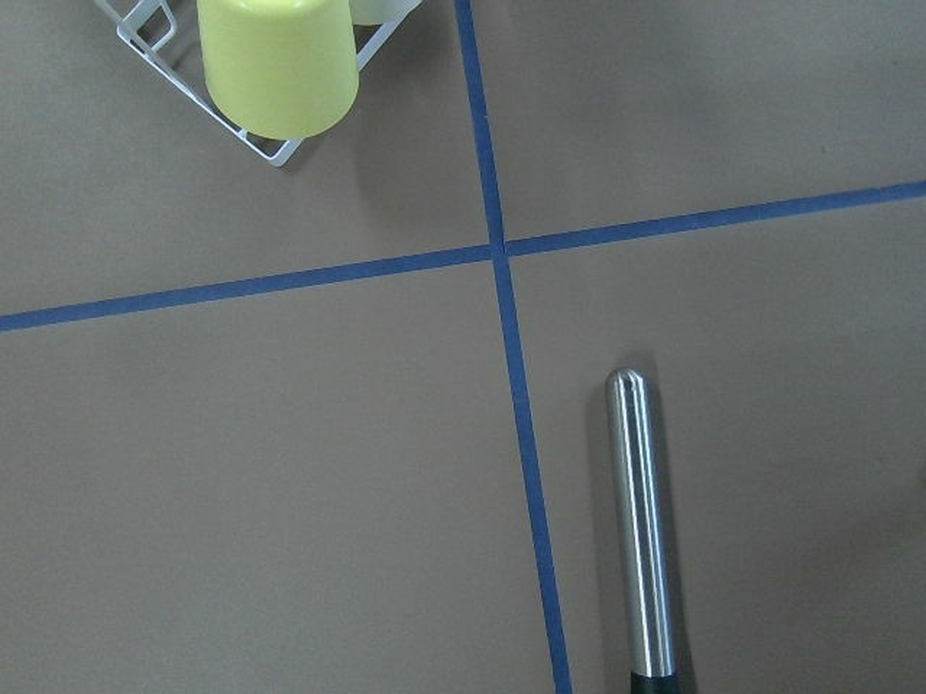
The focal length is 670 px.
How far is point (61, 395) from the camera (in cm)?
41.6
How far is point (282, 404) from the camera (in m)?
0.41
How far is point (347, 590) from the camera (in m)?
0.41
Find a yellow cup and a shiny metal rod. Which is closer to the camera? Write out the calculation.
Yellow cup: pixel (278, 57), depth ~ 28.4 cm
Shiny metal rod: pixel (628, 405), depth ~ 38.8 cm
Depths: 28.4 < 38.8
Answer: yellow cup
